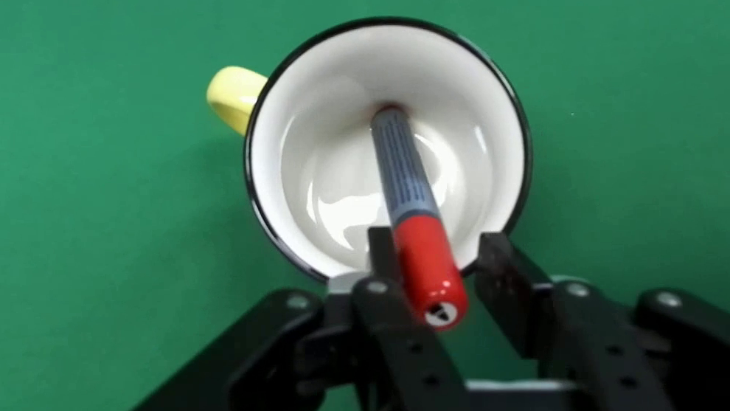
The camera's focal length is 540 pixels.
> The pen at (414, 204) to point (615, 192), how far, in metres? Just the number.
0.133
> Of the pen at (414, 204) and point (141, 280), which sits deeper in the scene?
point (141, 280)
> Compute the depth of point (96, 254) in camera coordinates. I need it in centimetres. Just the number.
26.0
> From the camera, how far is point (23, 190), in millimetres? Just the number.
266
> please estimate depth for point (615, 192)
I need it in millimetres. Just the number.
259
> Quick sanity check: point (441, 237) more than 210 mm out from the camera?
Nope
